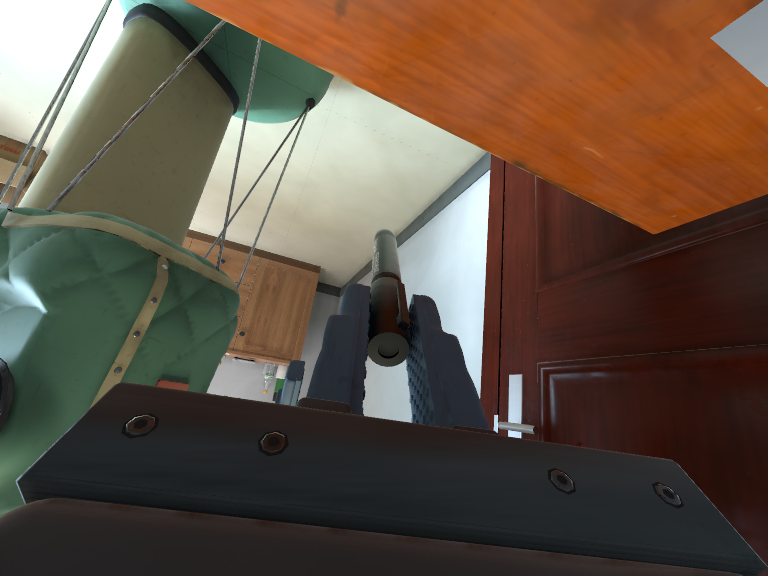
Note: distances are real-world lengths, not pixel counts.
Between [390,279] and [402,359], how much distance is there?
0.05m

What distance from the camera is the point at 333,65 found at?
242 millimetres

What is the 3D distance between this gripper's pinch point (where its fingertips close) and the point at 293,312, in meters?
2.47

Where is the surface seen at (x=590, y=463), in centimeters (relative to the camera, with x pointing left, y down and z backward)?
(-4.0, 3.4, -6.5)

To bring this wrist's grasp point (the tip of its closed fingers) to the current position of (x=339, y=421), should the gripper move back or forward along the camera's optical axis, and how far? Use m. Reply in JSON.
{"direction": "back", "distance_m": 0.091}

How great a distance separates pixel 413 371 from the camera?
11.9cm

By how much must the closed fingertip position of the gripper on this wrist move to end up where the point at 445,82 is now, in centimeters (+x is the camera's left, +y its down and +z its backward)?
(-4.3, -15.7, -8.9)

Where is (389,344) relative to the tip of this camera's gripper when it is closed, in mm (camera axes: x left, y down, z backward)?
(-1, 12, 27)

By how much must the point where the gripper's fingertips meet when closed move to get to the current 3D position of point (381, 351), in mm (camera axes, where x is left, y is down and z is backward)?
(2, 14, 25)

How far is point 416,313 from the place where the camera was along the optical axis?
13.3 cm

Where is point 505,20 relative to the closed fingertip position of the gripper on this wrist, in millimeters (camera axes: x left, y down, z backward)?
(-70, -168, -47)

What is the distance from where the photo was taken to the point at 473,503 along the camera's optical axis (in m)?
0.05

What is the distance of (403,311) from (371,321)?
0.52 inches

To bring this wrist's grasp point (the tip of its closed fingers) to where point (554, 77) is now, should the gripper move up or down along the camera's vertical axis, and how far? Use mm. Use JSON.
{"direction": "up", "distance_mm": 151}

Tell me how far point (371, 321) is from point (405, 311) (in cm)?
1.4

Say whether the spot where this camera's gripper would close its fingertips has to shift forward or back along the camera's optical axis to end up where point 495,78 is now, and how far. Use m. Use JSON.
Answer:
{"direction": "forward", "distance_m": 0.081}

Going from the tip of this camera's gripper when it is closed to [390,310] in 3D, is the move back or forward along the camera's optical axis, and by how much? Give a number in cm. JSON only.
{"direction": "back", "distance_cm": 1.8}

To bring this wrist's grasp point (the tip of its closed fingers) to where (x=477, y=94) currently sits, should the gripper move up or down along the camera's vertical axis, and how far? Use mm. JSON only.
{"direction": "up", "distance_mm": 151}

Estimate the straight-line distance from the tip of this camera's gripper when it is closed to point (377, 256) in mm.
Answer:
52

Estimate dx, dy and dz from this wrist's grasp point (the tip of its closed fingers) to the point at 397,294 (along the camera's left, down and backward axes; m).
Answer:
(-0.004, -0.007, 0.003)
